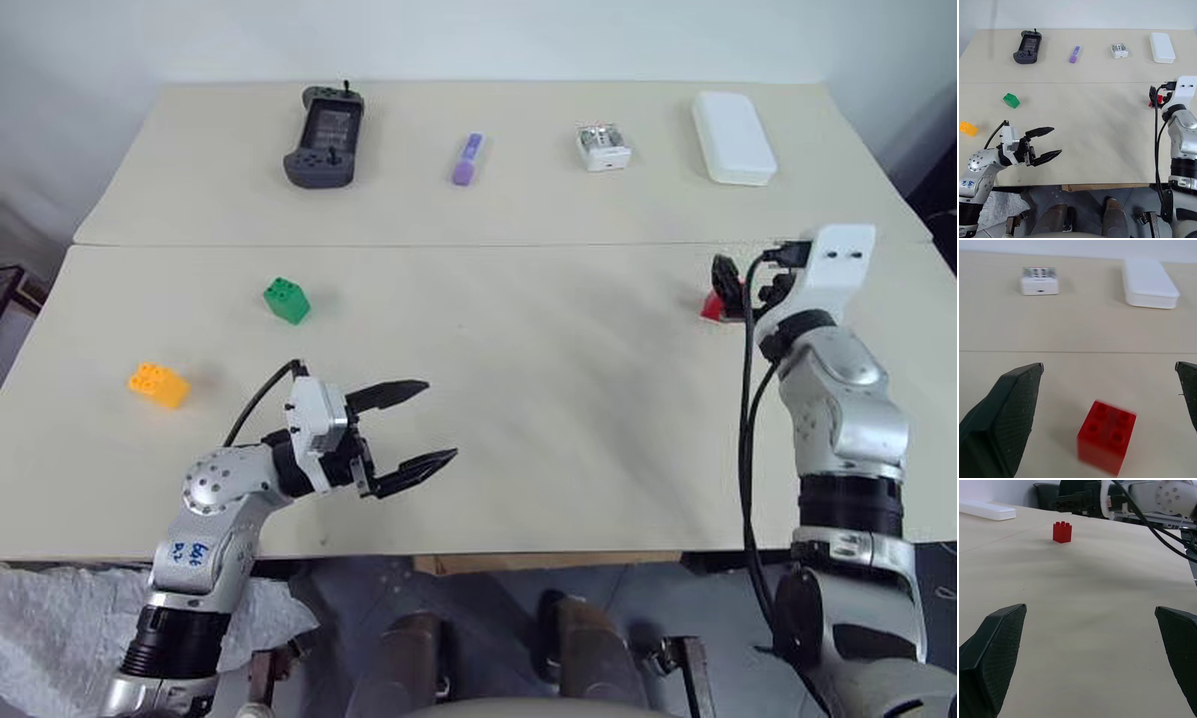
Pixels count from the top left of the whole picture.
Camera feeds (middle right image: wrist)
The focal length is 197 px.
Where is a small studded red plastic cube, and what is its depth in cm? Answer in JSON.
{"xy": [1105, 442], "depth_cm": 12.4}
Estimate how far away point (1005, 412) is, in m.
0.061
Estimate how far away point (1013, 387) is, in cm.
6.8
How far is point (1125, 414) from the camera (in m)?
0.136
